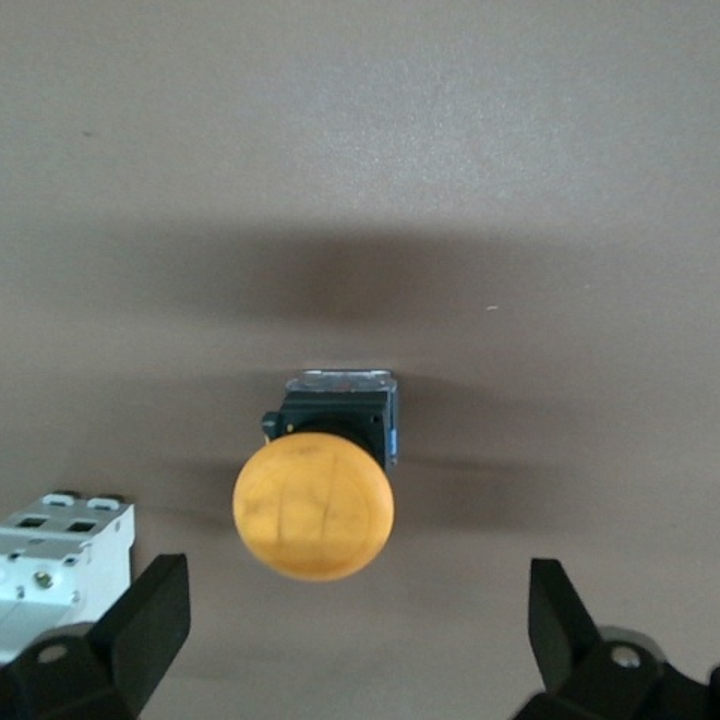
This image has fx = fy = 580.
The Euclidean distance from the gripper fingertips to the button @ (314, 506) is 4.0 centimeters.
